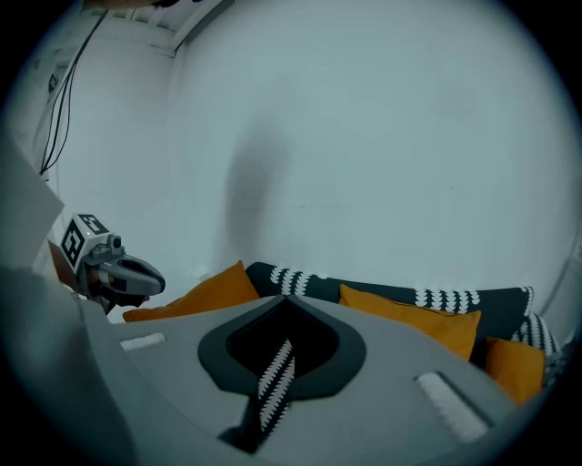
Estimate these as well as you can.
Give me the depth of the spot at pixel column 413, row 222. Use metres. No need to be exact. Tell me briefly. 0.35 m from the camera.
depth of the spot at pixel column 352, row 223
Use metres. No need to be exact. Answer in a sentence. It's roughly 0.45 m from the lens.
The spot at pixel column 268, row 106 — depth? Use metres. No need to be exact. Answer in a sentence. The spot at pixel column 268, row 106 sits about 0.45 m away.
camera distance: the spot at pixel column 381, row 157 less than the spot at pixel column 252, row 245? Yes
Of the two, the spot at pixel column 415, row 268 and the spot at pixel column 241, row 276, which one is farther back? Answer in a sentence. The spot at pixel column 241, row 276 is more distant.
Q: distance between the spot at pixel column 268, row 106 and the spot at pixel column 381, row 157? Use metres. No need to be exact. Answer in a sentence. I'd say 0.49 m.
